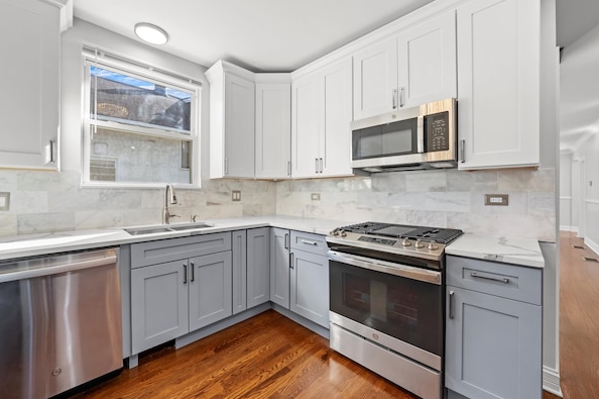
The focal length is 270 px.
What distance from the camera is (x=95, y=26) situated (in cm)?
219

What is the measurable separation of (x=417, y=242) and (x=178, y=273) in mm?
1714

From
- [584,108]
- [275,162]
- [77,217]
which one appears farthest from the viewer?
[584,108]

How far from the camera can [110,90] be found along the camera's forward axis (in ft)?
7.66

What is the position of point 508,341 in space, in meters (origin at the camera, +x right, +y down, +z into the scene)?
(1.03, 0.71, 1.35)

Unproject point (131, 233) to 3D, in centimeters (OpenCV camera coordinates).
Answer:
(-129, 26, 201)

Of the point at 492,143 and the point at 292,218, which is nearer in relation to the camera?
the point at 492,143

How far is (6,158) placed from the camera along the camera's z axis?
1.54 m

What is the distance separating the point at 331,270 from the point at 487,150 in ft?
4.33

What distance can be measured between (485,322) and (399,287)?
0.45m

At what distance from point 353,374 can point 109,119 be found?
111 inches

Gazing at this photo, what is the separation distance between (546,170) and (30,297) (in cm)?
311

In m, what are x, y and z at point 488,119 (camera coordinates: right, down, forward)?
(1.17, -0.49, 1.70)

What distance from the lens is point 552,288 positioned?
1.72 meters

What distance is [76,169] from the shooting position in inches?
82.0

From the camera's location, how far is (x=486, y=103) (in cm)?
171

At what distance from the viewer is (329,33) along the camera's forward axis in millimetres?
2360

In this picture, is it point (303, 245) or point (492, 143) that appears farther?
point (303, 245)

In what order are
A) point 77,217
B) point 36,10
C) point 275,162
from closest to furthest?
1. point 36,10
2. point 77,217
3. point 275,162

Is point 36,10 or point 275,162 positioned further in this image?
point 275,162

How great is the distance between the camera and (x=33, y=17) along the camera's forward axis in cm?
163

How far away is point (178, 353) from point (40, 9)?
98.9 inches

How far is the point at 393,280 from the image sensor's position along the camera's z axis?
1710 mm
